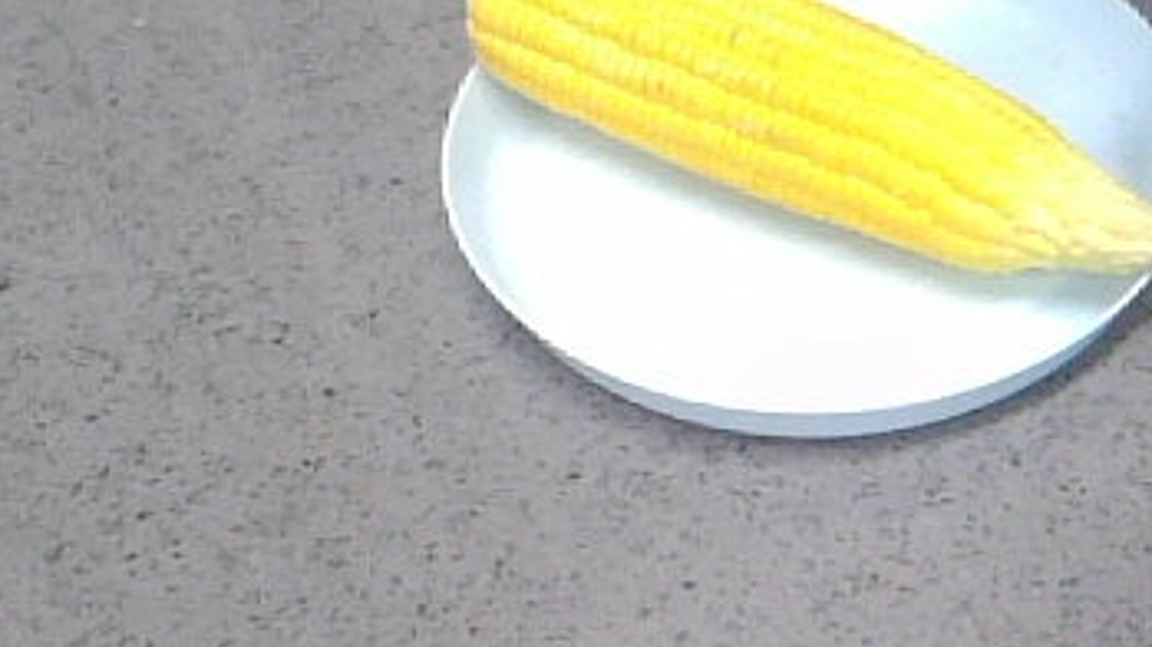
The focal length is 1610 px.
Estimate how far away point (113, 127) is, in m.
0.433
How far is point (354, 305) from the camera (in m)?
0.390
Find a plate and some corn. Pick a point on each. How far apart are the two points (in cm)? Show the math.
Plate: at (724, 311), depth ≈ 38.0 cm
Corn: at (635, 34), depth ≈ 37.2 cm
Offset across the image ≈ 6.6 cm
Depth offset = 38.0 - 37.2 = 0.8 cm
Straight-line distance = √(offset across the image² + depth offset²) = √(6.6² + 0.8²) = 6.6 cm
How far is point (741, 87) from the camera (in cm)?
36.6
